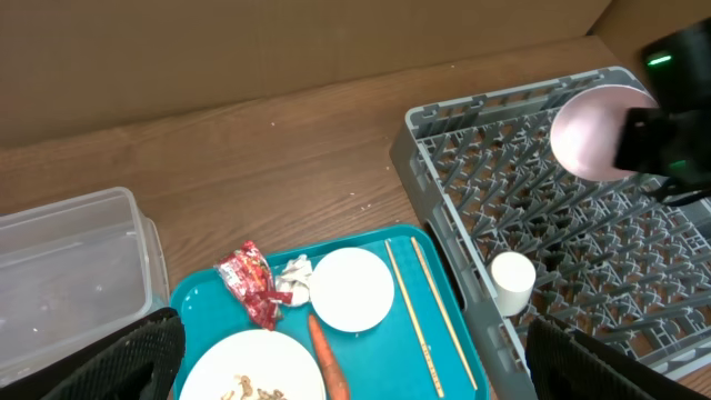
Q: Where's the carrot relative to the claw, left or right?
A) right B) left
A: B) left
